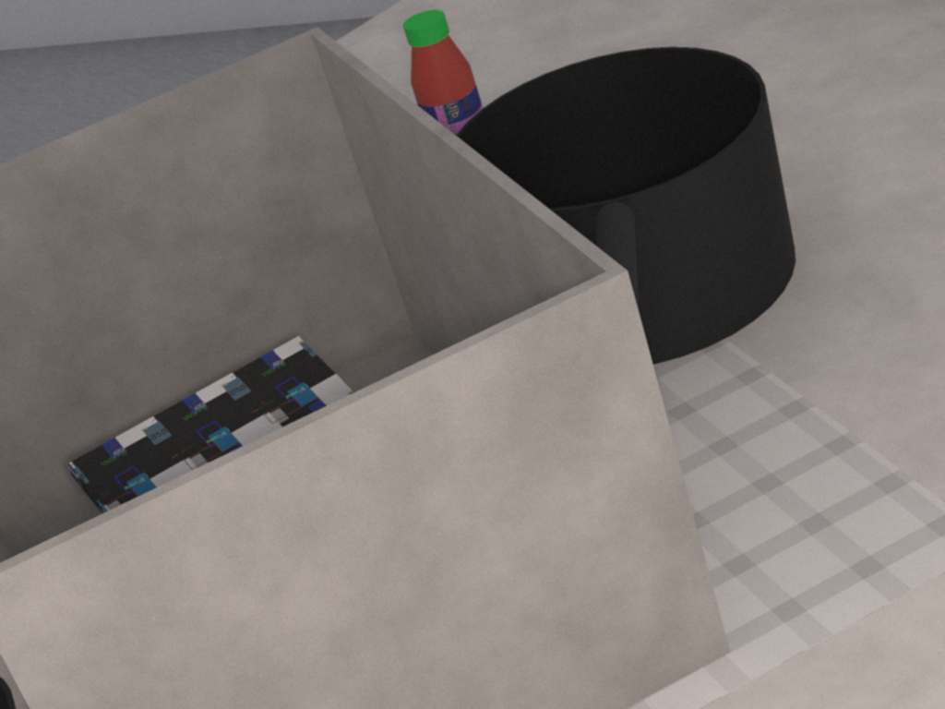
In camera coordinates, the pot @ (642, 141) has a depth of 130 cm.
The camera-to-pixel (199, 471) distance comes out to 79 cm.
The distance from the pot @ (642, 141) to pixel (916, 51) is 25 cm.
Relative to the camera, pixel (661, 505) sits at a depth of 89 cm.
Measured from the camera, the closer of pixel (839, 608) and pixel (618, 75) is pixel (839, 608).
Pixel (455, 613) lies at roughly 87 cm from the camera.
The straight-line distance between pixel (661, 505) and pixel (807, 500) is 16 cm.
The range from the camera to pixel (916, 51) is 142 cm.
